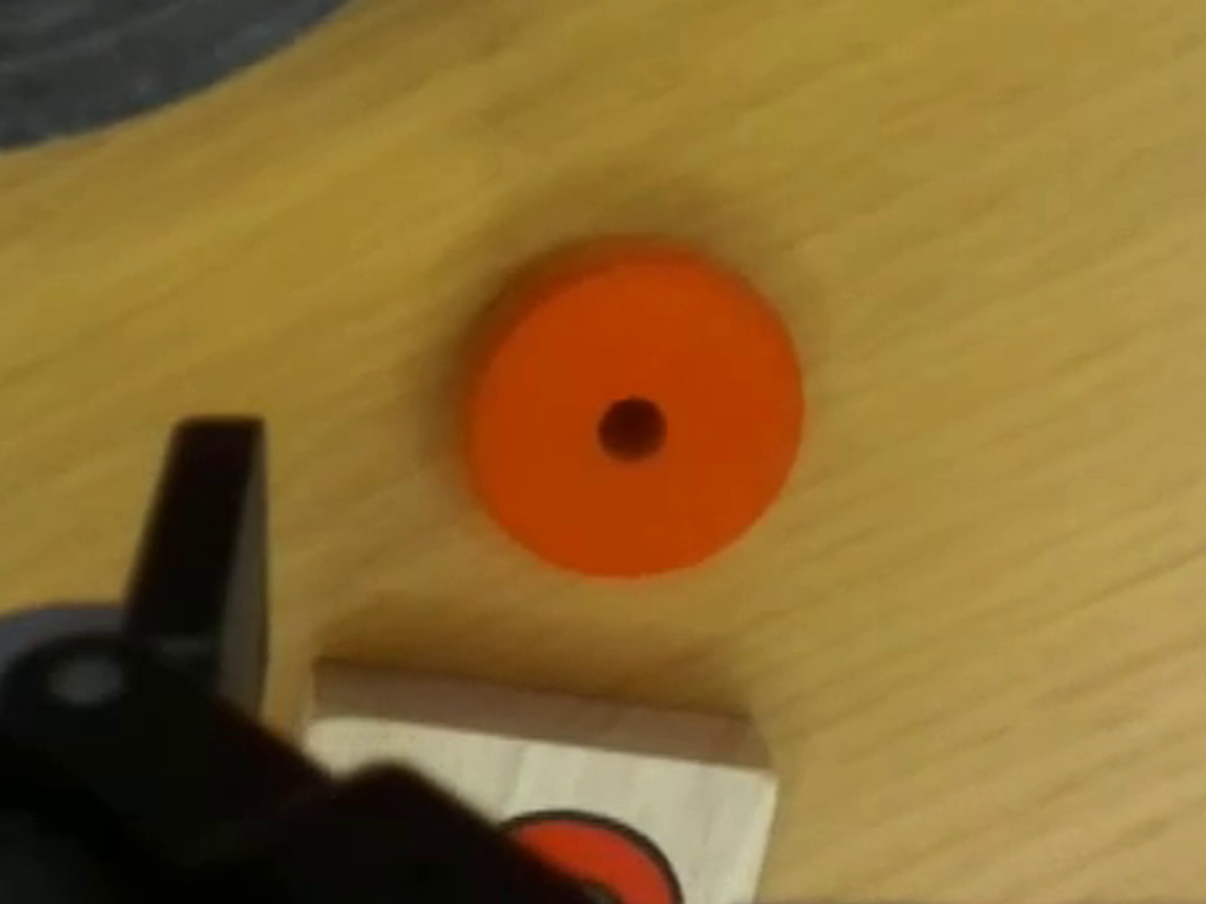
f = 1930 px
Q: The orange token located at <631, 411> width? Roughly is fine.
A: ~4 cm
